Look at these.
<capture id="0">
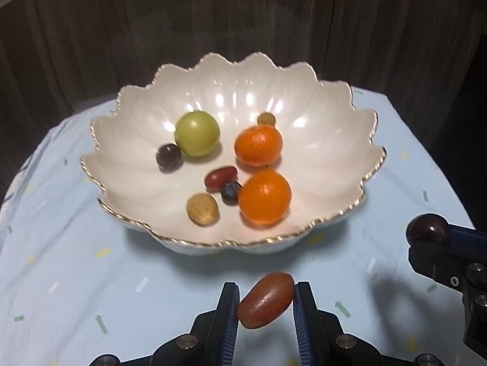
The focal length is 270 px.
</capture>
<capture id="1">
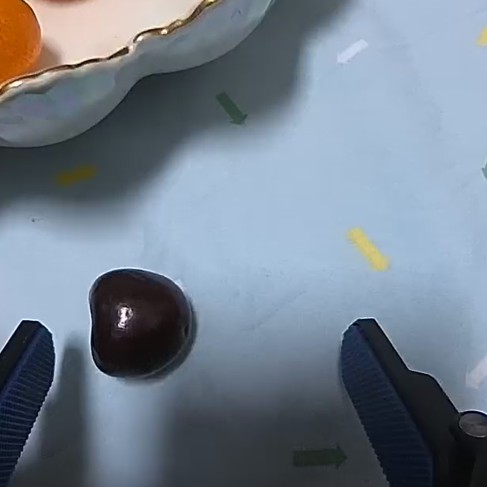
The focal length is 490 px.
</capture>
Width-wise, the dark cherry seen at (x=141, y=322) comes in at 0.028 m.
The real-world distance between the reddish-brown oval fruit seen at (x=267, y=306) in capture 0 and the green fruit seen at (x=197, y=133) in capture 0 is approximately 0.201 m.
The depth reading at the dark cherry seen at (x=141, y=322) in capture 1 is 0.119 m.
